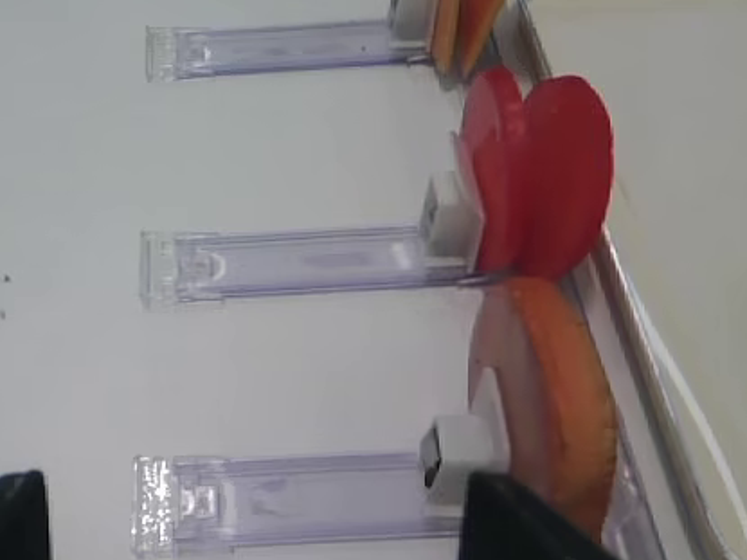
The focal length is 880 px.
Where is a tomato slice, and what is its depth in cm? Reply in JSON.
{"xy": [571, 130], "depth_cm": 33.1}
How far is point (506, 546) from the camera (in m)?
0.098
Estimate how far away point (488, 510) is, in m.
0.104
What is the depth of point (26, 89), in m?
0.474
